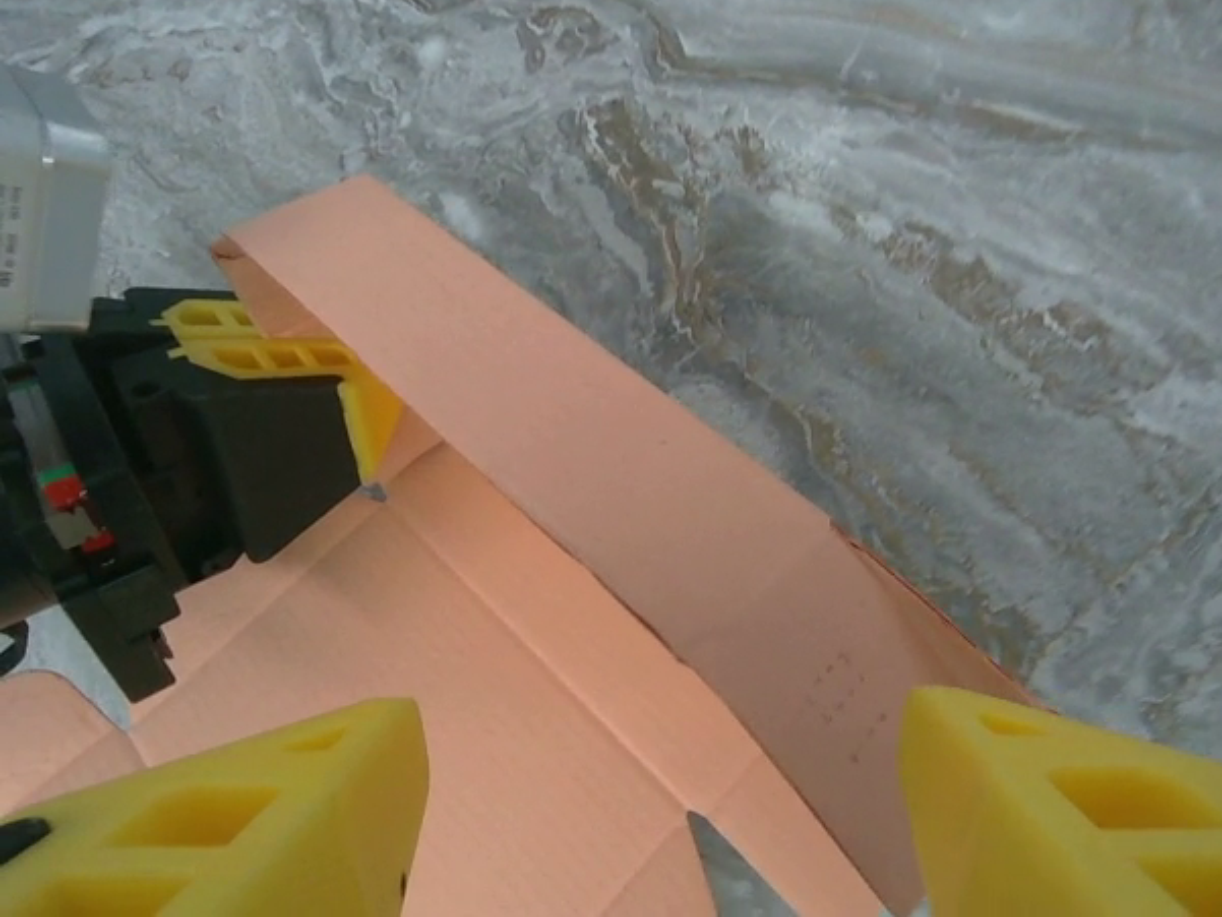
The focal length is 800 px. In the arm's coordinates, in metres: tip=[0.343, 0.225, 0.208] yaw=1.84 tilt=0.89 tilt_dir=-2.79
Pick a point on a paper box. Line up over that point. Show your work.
Paper box: at (769, 651)
Where the gripper would land: (713, 771)
Error right in the image: about 0.014 m
Error up in the image: about 0.012 m
Image right, in the arm's axes = (cos(yaw), sin(yaw)) = (cos(1.84), sin(1.84)) = (-0.266, 0.964)
Image up, in the arm's axes = (-sin(yaw), cos(yaw)) = (-0.964, -0.266)
Move = error right * image right + error up * image up = 0.014 * (-0.266, 0.964) + 0.012 * (-0.964, -0.266) = (-0.015, 0.010) m
New position = tip + move = (0.343, 0.225) + (-0.015, 0.010) = (0.328, 0.235) m
Length of the move = sqrt((-0.015)^2 + 0.010^2) = 0.018 m
Lined up to begin with (within 0.02 m)? 0.018 < 0.02, so yes
